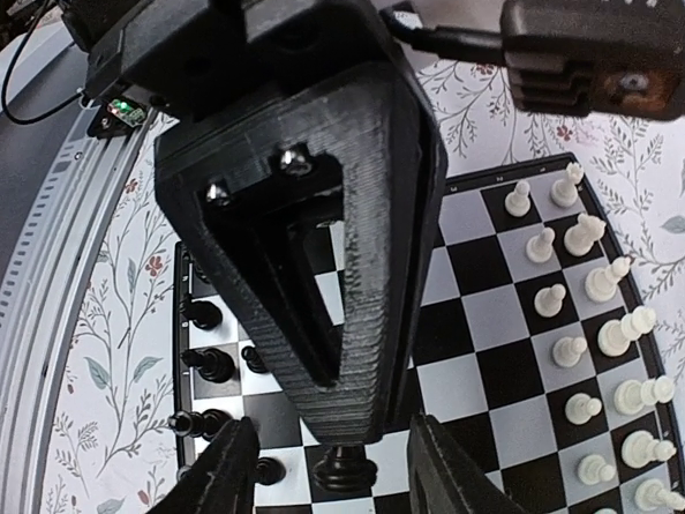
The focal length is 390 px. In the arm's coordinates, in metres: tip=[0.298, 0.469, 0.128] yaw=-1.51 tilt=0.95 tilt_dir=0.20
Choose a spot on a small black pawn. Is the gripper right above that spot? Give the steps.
Small black pawn: pixel (344, 470)
Spot straight below the gripper: (329, 435)
Error right in the image: about 0.005 m
Error up in the image: about -0.008 m
Image right, in the arm's axes = (cos(yaw), sin(yaw)) = (cos(-1.51), sin(-1.51)) = (0.061, -0.998)
Image up, in the arm's axes = (-sin(yaw), cos(yaw)) = (0.998, 0.061)
Move = error right * image right + error up * image up = 0.005 * (0.061, -0.998) + (-0.008) * (0.998, 0.061) = (-0.008, -0.005) m
New position = tip + move = (0.298, 0.469) + (-0.008, -0.005) = (0.290, 0.464) m
Distance to move = sqrt((-0.008)^2 + (-0.005)^2) = 0.009 m
Lined up (within 0.02 m)? 0.009 < 0.02, so yes
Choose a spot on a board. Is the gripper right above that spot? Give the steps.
Board: pixel (482, 372)
Spot straight below the gripper: (329, 435)
Error right in the image: about 0.060 m
Error up in the image: about 0.025 m
Image right, in the arm's axes = (cos(yaw), sin(yaw)) = (cos(-1.51), sin(-1.51)) = (0.061, -0.998)
Image up, in the arm's axes = (-sin(yaw), cos(yaw)) = (0.998, 0.061)
Move = error right * image right + error up * image up = 0.060 * (0.061, -0.998) + 0.025 * (0.998, 0.061) = (0.029, -0.058) m
New position = tip + move = (0.298, 0.469) + (0.029, -0.058) = (0.327, 0.411) m
Distance to move = sqrt(0.029^2 + (-0.058)^2) = 0.065 m
Lined up (within 0.02 m)? 0.065 >= 0.02, so no
